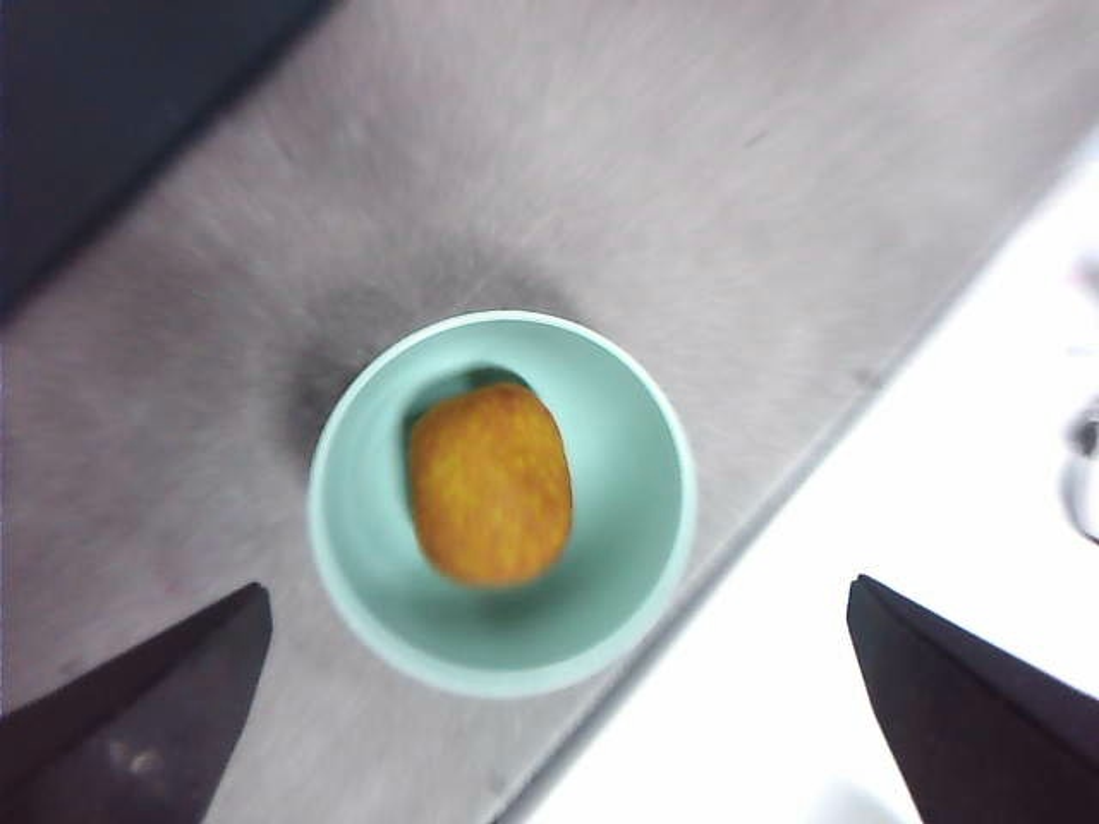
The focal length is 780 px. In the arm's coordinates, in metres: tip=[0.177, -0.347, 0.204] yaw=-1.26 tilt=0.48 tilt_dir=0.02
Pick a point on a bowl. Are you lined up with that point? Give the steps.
Bowl: at (528, 639)
Spot straight below the gripper: (506, 541)
Error right in the image ≈ 0.008 m
Error up in the image ≈ -0.033 m
Image right, in the arm's axes = (cos(yaw), sin(yaw)) = (cos(-1.26), sin(-1.26)) = (0.306, -0.952)
Image up, in the arm's axes = (-sin(yaw), cos(yaw)) = (0.952, 0.306)
Move = error right × image right + error up × image up = 0.008 × (0.306, -0.952) + (-0.033) × (0.952, 0.306) = (-0.029, -0.018) m
New position = tip + move = (0.177, -0.347) + (-0.029, -0.018) = (0.148, -0.365) m
Distance to move = √((-0.029)² + (-0.018)²) = 0.034 m
Lined up (within 0.02 m)? 0.034 ≥ 0.02, so no
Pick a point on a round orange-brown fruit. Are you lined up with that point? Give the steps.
Round orange-brown fruit: at (486, 450)
Spot straight below the gripper: (506, 541)
Error right in the image ≈ -0.007 m
Error up in the image ≈ 0.031 m
Image right, in the arm's axes = (cos(yaw), sin(yaw)) = (cos(-1.26), sin(-1.26)) = (0.306, -0.952)
Image up, in the arm's axes = (-sin(yaw), cos(yaw)) = (0.952, 0.306)
Move = error right × image right + error up × image up = -0.007 × (0.306, -0.952) + 0.031 × (0.952, 0.306) = (0.027, 0.016) m
New position = tip + move = (0.177, -0.347) + (0.027, 0.016) = (0.204, -0.331) m
Distance to move = √(0.027² + 0.016²) = 0.031 m
Lined up (within 0.02 m)? 0.031 ≥ 0.02, so no
